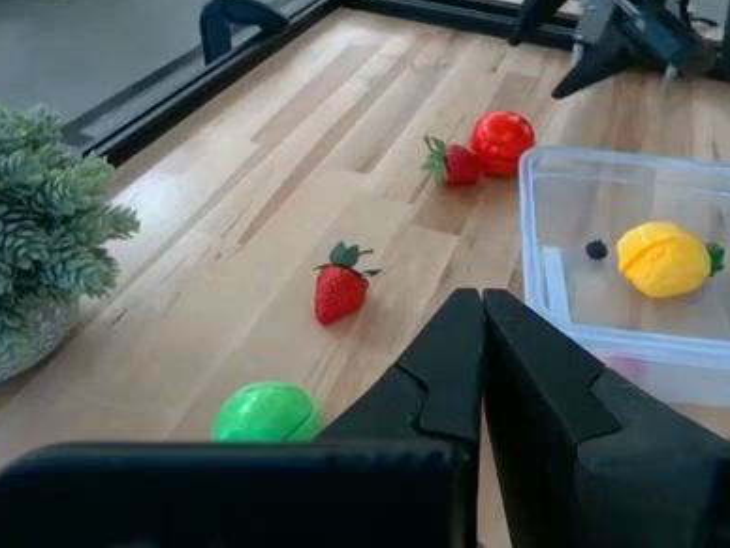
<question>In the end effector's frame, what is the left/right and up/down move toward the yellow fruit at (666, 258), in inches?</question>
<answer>right by 5.3 in, down by 4.0 in</answer>
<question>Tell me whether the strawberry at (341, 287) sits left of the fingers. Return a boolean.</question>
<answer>true</answer>
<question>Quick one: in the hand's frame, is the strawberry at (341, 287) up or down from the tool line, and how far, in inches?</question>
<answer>down by 4.3 in</answer>
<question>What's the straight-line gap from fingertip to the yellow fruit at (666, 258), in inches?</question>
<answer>~12.0 in</answer>
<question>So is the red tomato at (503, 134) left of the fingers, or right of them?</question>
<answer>right</answer>
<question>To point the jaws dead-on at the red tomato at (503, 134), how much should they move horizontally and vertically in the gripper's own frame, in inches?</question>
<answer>right by 1.7 in, down by 2.0 in</answer>
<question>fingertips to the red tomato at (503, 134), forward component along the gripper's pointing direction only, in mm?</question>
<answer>~381 mm</answer>
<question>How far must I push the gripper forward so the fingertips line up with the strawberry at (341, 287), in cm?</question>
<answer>~23.2 cm</answer>
